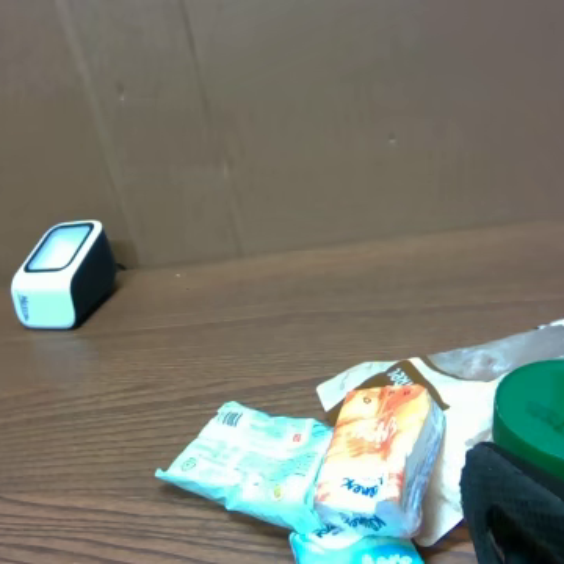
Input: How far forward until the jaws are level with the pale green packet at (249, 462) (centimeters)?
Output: 16.3 centimeters.
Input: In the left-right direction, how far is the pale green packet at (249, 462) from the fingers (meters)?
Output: Right by 0.017 meters.
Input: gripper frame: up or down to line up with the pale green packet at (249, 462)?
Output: Down.
